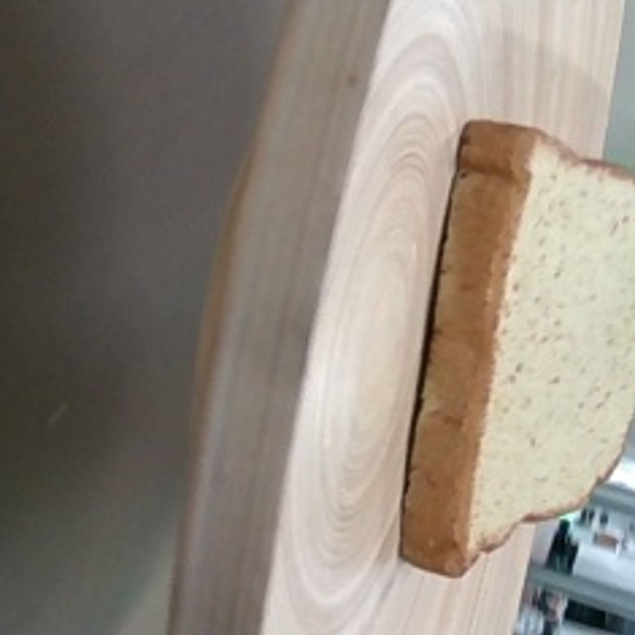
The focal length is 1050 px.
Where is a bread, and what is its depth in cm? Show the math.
Pixel: (533, 355)
Opposite edges: (501, 543), (573, 152)
Apparent span = sqrt((573 - 501)**2 + (543 - 152)**2) = 398 px
Physical span ~ 9.5 cm
Distance = focal length * physical span / apparent span = 1050 * 9.5 / 398 = 25.1 cm
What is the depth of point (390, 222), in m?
0.191
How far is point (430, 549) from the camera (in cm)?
23.8
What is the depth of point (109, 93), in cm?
29.3
